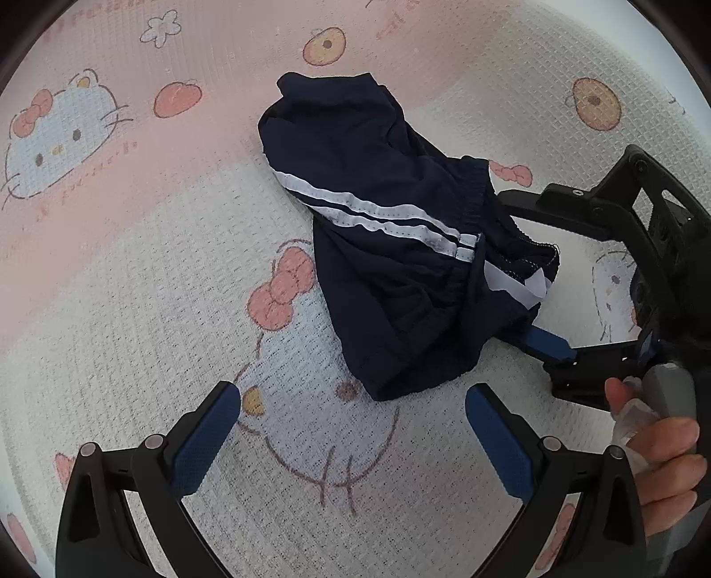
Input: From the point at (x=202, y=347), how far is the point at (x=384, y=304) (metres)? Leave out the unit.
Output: 0.10
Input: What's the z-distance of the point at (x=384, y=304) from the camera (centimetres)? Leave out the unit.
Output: 14
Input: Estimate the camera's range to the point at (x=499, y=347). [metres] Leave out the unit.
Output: 0.16
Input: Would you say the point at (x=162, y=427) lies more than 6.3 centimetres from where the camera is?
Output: Yes
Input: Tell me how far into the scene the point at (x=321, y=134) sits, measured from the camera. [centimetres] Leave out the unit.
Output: 16
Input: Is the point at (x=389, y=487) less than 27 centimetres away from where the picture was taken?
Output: Yes
